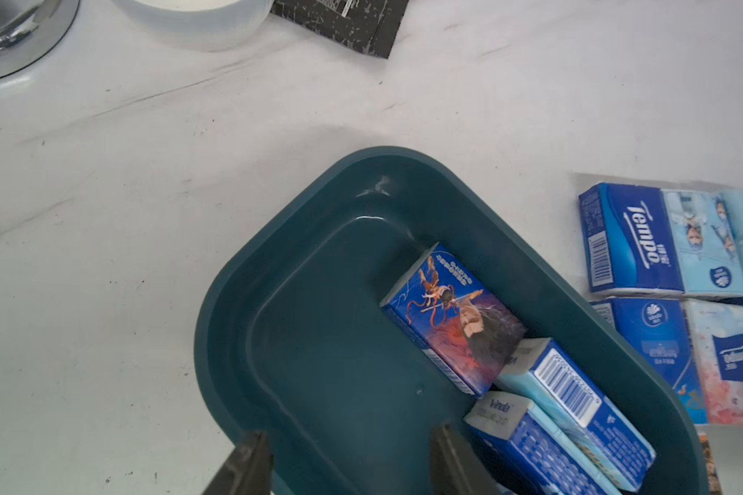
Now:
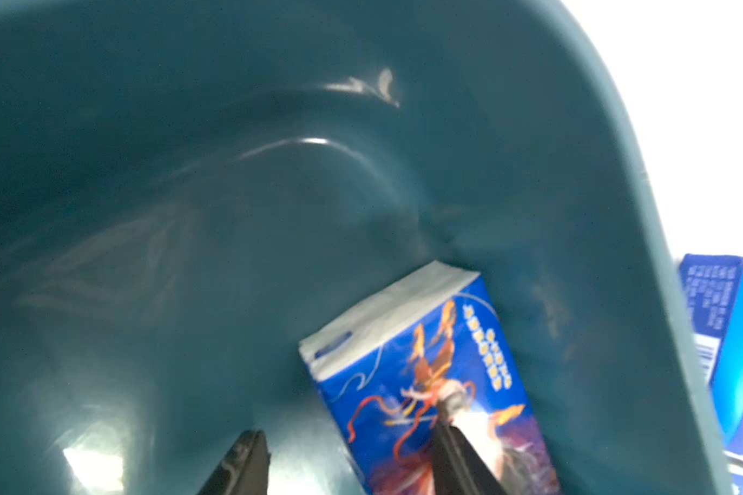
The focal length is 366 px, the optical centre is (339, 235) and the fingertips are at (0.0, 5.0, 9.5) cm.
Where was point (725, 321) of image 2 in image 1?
[603, 220]
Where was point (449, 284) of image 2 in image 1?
[431, 250]
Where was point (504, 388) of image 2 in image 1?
[468, 283]
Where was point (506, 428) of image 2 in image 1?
[475, 300]
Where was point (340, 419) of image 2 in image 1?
[401, 315]
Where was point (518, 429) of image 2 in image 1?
[483, 299]
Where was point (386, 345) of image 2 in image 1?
[412, 280]
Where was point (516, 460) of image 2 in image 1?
[488, 313]
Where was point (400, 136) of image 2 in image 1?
[393, 205]
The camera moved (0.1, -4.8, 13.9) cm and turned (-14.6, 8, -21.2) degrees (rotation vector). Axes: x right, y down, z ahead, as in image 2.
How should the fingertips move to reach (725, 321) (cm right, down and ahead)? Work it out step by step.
Same point in image 1: (603, 220)
Lens distortion: small
Corrected for the turn = (603, 220) rotated by (14.6, -8, 21.2) degrees = (540, 214)
Parallax in x = 540 - 725 = -185 px
Pixels from centre = 540 - 339 = 201 px
Depth = (focal length × move right - pixels from centre × move ahead) / parallax = (366 × 0.1 - 201 × 13.9) / (-185) = (36.6 - 2793.9) / (-185) = -2757.3 / (-185) = 14.9 cm
Right of the camera ≈ 15.8 cm
Down from the camera ≈ 3.3 cm
Offset = (right, down, depth) - fingertips = (15.8, 3.3, 14.9) - (0.0, 5.0, 9.5) = (15.8, -1.7, 5.4) cm
If I closed now, would that point be between the fingertips? no
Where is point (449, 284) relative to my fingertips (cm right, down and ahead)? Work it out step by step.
Same point in image 1: (431, 250)
Lens distortion: small
Corrected for the turn = (431, 250) rotated by (14.6, -8, 21.2) degrees = (385, 181)
Parallax in y = 181 - 284 = -103 px
Pixels from centre = 181 - 235 = -54 px
Depth = (focal length × move down - pixels from centre × move ahead) / parallax = (366 × (-4.8) - (-54) × 13.9) / (-103) = (-1756.8 - (-750.6)) / (-103) = -1006.2 / (-103) = 9.8 cm
Right of the camera = (x - centre x) × depth / focal length = (449 - 339) × 9.8 / 366 = 2.9 cm
Down from the camera = (y - centre y) × depth / focal length = (284 - 235) × 9.8 / 366 = 1.3 cm
Offset = (right, down, depth) - fingertips = (2.9, 1.3, 9.8) - (0.0, 5.0, 9.5) = (2.9, -3.7, 0.3) cm
If I closed now, would that point be between the fingertips? no
